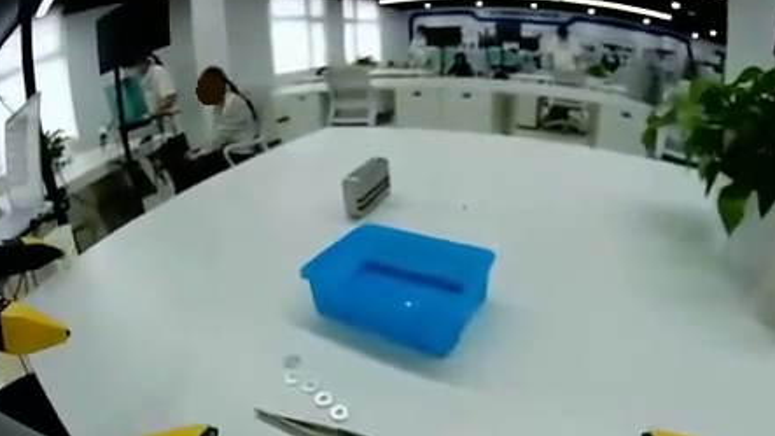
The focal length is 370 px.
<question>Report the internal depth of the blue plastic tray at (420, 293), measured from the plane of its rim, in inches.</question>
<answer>1.9</answer>
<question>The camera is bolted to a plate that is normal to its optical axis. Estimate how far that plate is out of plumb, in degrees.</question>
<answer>25</answer>
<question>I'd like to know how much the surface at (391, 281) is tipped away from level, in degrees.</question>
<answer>2</answer>
